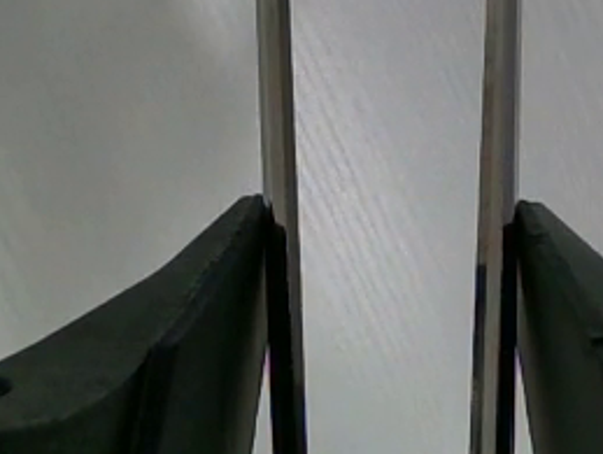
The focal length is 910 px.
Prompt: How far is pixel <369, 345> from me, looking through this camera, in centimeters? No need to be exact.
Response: 27cm

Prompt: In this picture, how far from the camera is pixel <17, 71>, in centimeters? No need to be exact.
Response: 23cm

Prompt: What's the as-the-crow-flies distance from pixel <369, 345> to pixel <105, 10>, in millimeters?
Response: 120mm

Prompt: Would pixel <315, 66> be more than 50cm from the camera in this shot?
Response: no

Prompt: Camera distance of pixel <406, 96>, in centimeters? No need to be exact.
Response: 25cm

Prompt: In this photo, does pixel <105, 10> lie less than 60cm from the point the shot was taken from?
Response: yes

